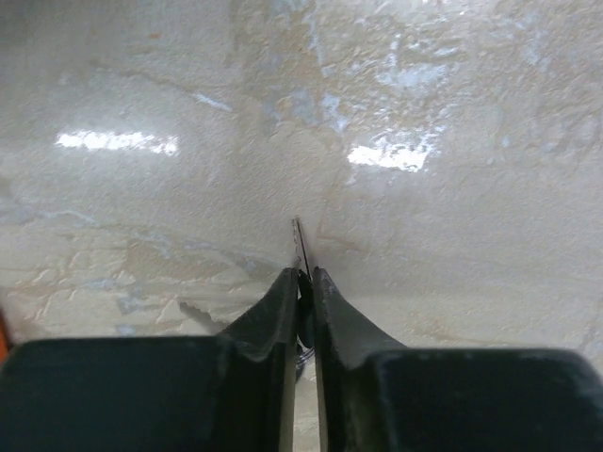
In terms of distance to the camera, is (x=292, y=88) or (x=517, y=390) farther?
(x=292, y=88)

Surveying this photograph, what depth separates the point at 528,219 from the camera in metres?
0.148

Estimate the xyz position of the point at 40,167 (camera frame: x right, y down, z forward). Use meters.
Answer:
(-0.094, -0.023, 0.128)

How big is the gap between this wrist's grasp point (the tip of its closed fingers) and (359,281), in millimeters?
25

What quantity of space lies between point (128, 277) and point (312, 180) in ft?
0.284

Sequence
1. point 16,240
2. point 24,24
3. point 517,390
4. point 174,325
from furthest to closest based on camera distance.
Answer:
point 174,325, point 16,240, point 24,24, point 517,390

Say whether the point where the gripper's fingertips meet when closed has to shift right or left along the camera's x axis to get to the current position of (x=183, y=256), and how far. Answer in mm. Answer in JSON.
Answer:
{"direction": "left", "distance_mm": 49}

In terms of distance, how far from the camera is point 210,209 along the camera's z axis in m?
0.140

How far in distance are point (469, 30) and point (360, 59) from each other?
0.035m

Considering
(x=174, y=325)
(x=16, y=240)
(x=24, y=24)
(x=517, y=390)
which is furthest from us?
(x=174, y=325)

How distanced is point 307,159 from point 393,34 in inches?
1.88

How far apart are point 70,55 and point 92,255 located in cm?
7.4

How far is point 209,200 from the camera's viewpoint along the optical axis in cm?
13.8

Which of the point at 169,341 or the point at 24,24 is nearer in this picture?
the point at 169,341

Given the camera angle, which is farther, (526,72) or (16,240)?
(16,240)

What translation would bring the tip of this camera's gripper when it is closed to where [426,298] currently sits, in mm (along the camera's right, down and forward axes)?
(54, 12, 16)

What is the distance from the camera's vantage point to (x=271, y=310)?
0.099 meters

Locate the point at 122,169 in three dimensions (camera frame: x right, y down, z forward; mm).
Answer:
(-66, -22, 130)

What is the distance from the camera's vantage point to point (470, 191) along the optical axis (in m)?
0.141

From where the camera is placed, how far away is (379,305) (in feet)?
0.546

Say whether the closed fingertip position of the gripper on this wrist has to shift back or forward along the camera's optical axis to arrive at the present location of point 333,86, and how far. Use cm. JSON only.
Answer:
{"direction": "back", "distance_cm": 2.9}

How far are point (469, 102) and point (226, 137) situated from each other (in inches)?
3.28

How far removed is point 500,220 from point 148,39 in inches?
5.56

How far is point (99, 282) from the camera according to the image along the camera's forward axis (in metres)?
0.154

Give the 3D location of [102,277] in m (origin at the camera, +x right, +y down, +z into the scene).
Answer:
(-0.086, 0.019, 0.152)

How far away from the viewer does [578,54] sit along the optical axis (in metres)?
0.118

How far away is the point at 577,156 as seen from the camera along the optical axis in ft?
0.444
